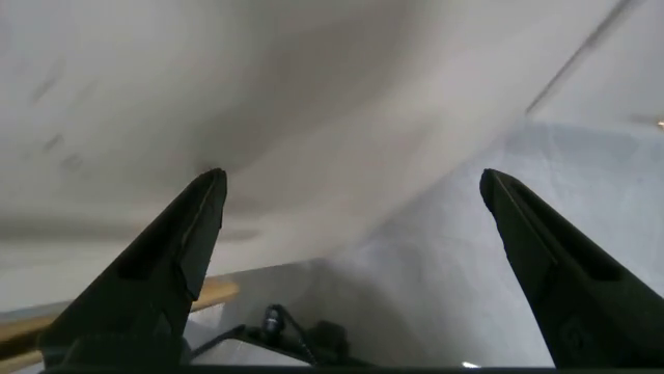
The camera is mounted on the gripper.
Camera-to-point (334, 293) range? Answer in millimetres. Answer in JSON.
Answer: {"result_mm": 708}
Camera-to-point (223, 324) range? Answer in millimetres. Answer in JSON.
Answer: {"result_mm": 767}
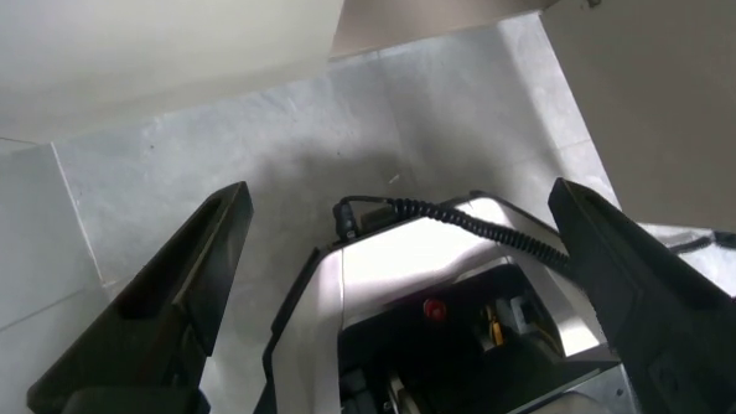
Camera-to-point (449, 160) range? Answer in millimetres. Answer in JSON.
Answer: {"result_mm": 744}
Camera-to-point (331, 8) range? Answer in millimetres. Answer in JSON.
Answer: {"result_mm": 355}
